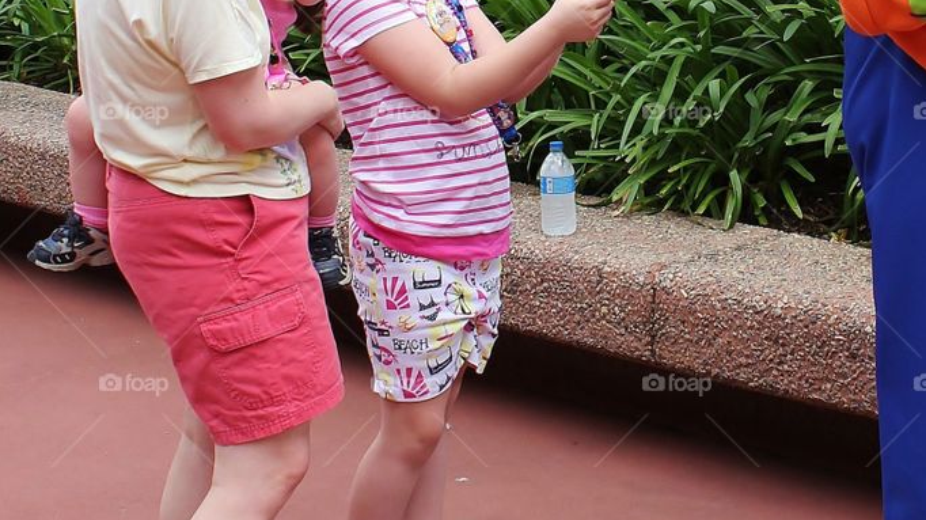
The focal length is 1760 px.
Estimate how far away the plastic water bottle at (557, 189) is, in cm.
433.6
